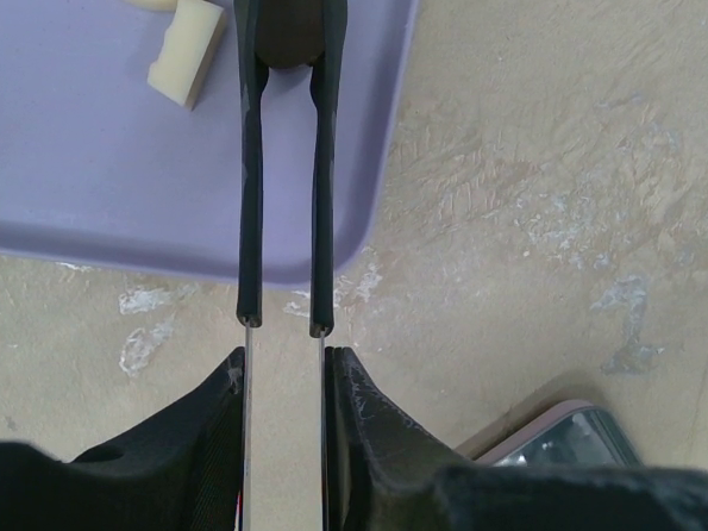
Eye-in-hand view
> Please verify whether the lens is less than 3.4 inches from point x=49, y=225. Yes or no?
No.
> Estimate depth: point x=263, y=435. A rough figure will do.
9 inches.
> How far from the camera would you say point x=206, y=318 is? A rough figure will do.
9 inches.
> Depth of point x=120, y=133 from the viewer? A rough figure will do.
8 inches.
> is point x=680, y=262 further away than 5 inches from cam
Yes or no?
Yes.
> Point x=662, y=442: more than 20 inches from the lens or not? Yes or no?
No.
> So how far away from us is point x=663, y=444 in this picture? A rough figure will do.
12 inches.
> Not the pixel distance, the real one: how far is point x=662, y=442 from point x=206, y=318? A rough figure will do.
10 inches.
